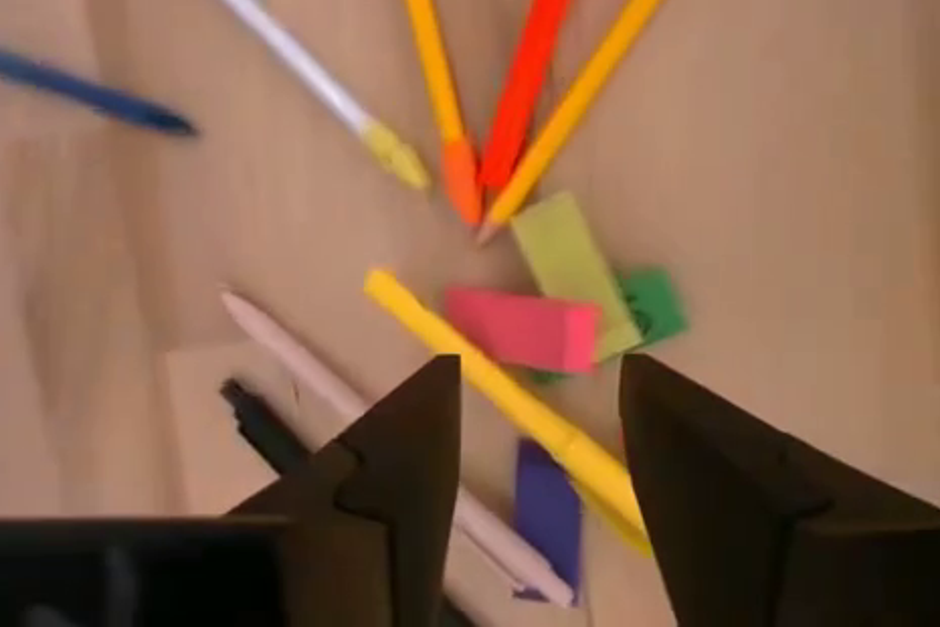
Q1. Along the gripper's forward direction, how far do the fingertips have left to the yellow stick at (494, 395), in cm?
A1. 7.0 centimetres

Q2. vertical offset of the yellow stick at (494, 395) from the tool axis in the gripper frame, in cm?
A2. down: 4.7 centimetres

